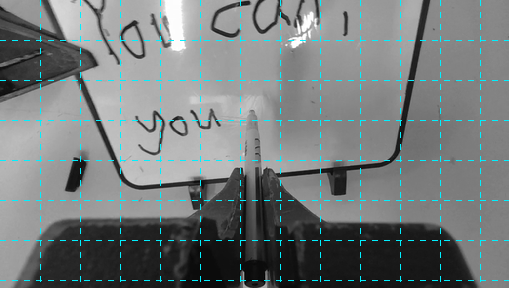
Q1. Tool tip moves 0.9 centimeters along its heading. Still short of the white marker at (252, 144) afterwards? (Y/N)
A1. Y

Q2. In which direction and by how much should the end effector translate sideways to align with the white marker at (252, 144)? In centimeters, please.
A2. Close to 0.2 centimeters to the left.

